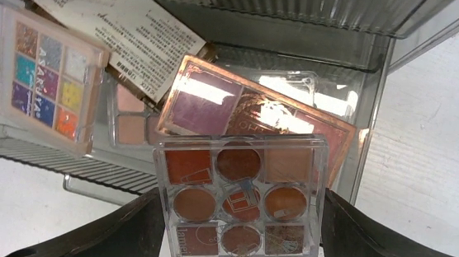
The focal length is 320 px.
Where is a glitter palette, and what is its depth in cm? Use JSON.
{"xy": [51, 67], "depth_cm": 19.5}
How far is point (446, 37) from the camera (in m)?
0.125
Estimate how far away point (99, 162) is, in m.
0.210
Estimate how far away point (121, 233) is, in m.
0.098
